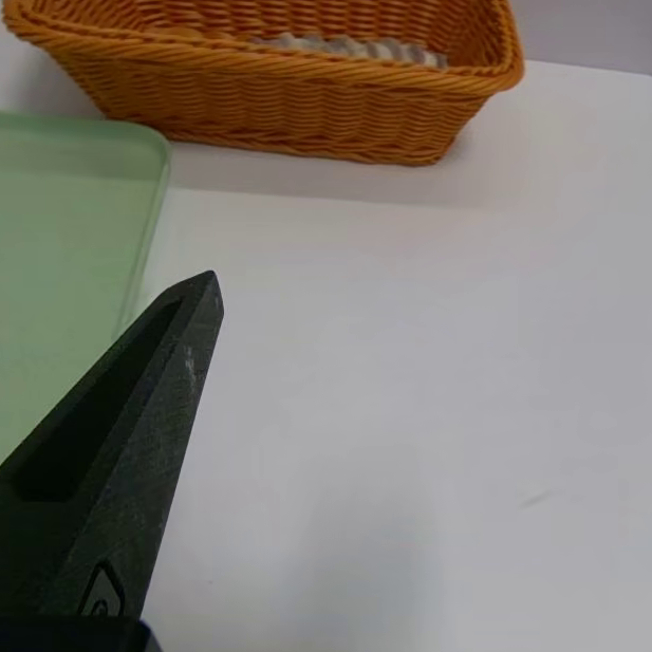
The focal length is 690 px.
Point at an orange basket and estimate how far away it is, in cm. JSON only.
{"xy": [145, 10], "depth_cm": 50.0}
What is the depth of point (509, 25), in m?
0.432
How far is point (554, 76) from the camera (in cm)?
57.5
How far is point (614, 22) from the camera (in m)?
0.567
